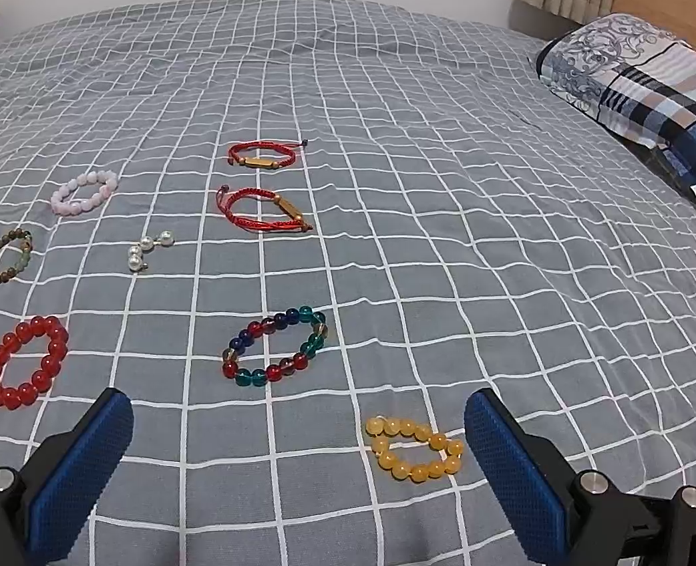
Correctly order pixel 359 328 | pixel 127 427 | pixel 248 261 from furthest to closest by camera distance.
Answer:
pixel 248 261 → pixel 359 328 → pixel 127 427

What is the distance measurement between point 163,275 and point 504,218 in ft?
1.059

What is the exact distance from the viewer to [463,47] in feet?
3.000

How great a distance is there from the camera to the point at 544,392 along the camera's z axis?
0.254 meters

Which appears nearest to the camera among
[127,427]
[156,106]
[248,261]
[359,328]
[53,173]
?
[127,427]

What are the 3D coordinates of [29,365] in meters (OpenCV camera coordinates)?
(-0.215, 0.058, 0.214)

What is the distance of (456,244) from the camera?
36.1 centimetres

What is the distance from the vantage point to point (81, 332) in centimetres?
24.1

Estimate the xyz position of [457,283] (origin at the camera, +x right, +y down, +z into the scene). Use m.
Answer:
(0.089, 0.000, 0.324)

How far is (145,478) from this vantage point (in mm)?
179

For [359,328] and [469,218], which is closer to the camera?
[359,328]

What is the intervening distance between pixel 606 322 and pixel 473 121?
40.9cm

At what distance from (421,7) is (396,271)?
1.138 m

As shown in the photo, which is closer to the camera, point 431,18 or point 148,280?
point 148,280

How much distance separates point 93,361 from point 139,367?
3.5cm

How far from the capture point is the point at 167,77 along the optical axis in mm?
657

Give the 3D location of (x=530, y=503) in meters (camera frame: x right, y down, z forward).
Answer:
(0.040, 0.046, 0.073)

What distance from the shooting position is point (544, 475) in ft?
0.239

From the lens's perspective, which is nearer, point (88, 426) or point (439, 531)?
point (88, 426)

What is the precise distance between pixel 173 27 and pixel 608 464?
1155mm

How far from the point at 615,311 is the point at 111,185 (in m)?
0.494

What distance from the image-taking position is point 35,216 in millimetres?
314

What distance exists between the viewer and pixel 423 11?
1.073m
